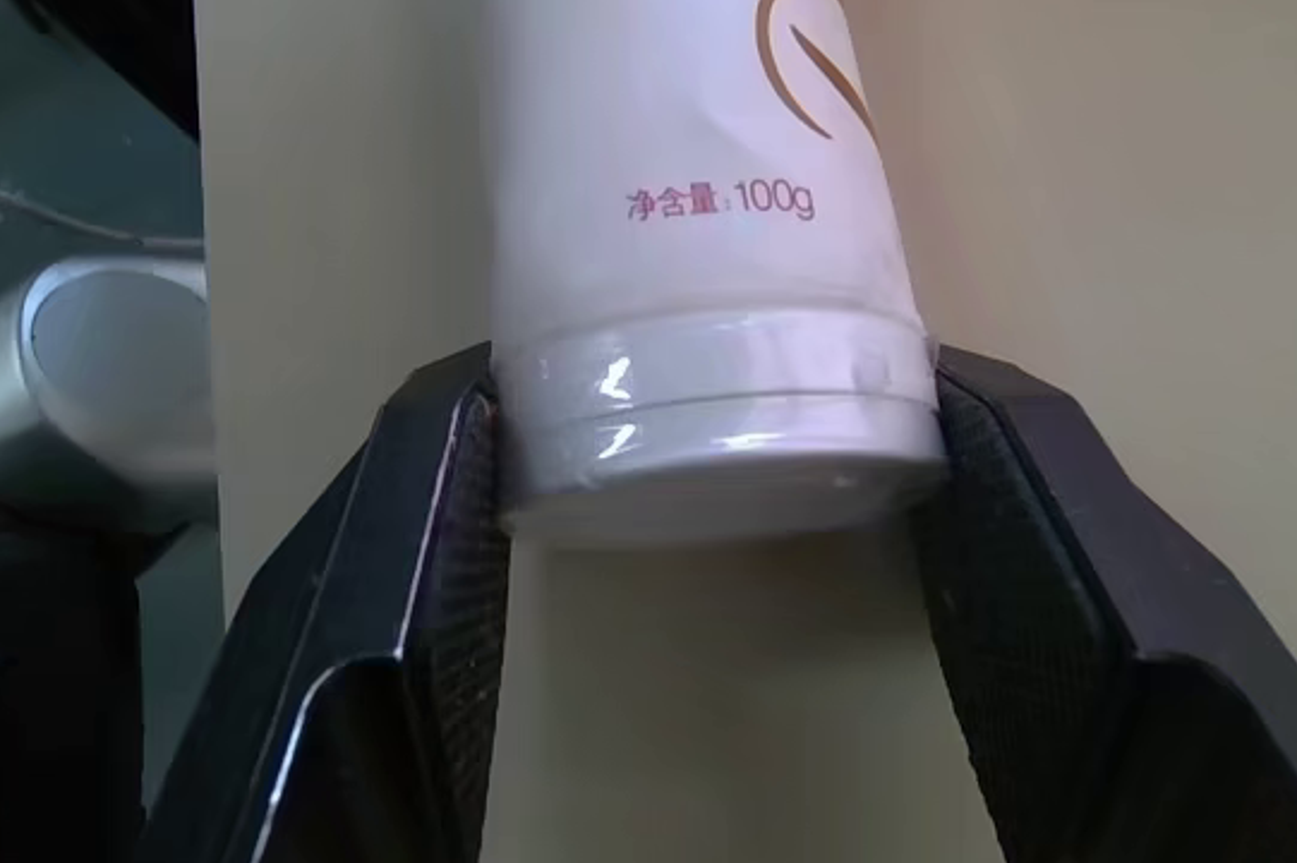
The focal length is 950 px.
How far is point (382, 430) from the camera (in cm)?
7.7
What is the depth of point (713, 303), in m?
0.08
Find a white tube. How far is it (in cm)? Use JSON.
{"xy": [715, 367], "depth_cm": 7.5}
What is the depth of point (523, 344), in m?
0.08
